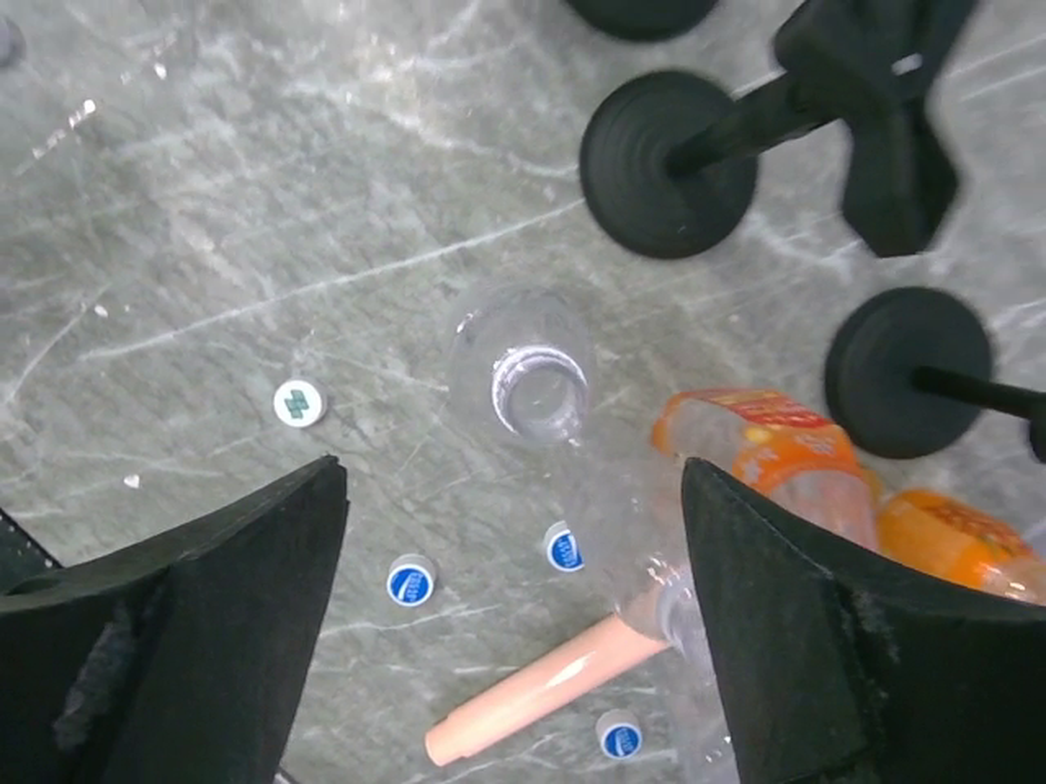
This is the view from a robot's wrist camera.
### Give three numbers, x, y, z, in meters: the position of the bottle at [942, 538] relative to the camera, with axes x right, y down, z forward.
0.248, 0.091, 0.387

